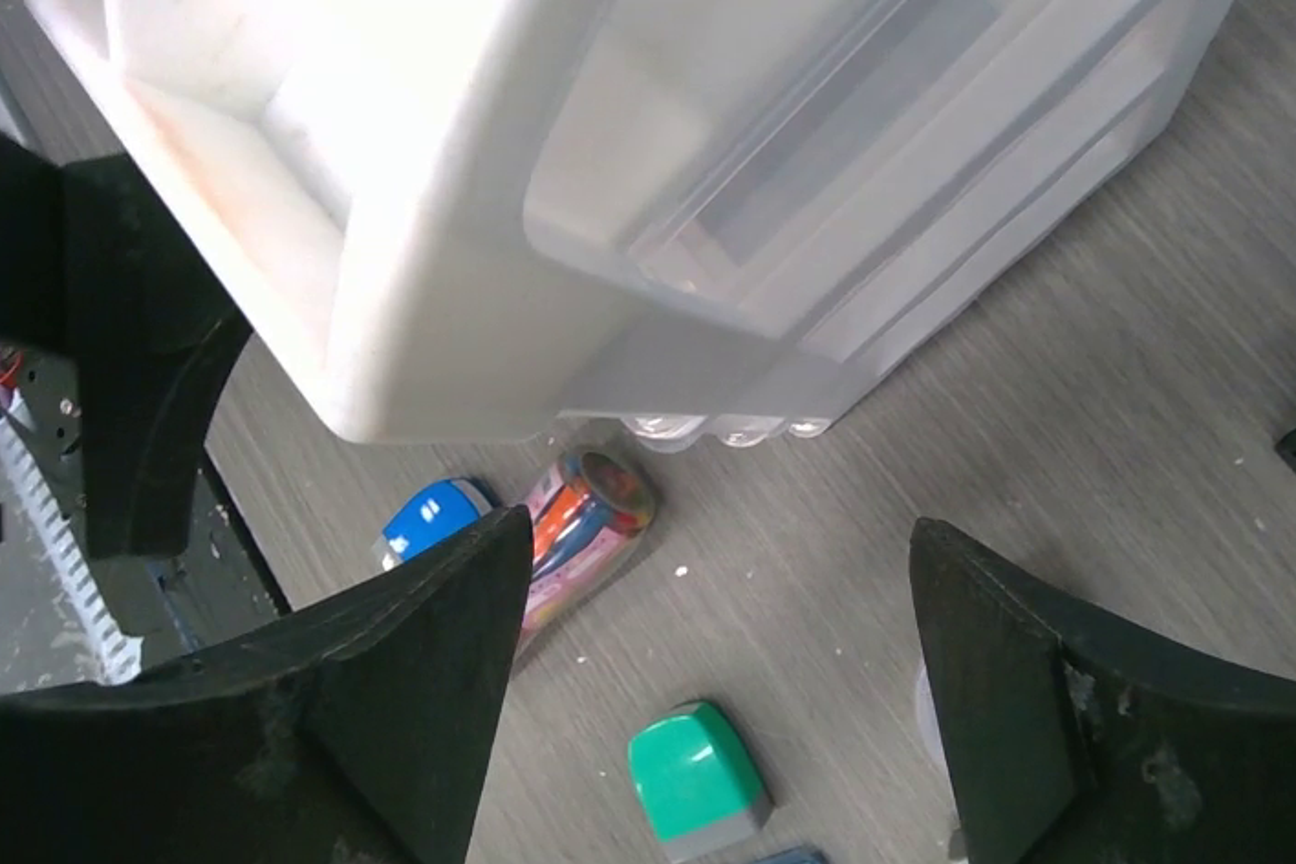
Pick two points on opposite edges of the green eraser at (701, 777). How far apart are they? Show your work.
Actual span ≈ 4.6 cm
Endpoints: (642, 808), (747, 755)
Span in pixels = √((747 - 642)² + (808 - 755)²) = 118 px
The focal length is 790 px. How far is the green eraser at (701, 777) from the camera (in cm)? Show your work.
Depth = focal length · actual span / span in pixels = 790 · 4.6 / 118 = 30.8 cm
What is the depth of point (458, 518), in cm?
33.6
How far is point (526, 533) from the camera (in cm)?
15.2
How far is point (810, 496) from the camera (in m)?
0.307
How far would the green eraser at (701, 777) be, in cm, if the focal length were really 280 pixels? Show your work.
Depth = focal length · actual span / span in pixels = 280 · 4.6 / 118 = 10.9 cm
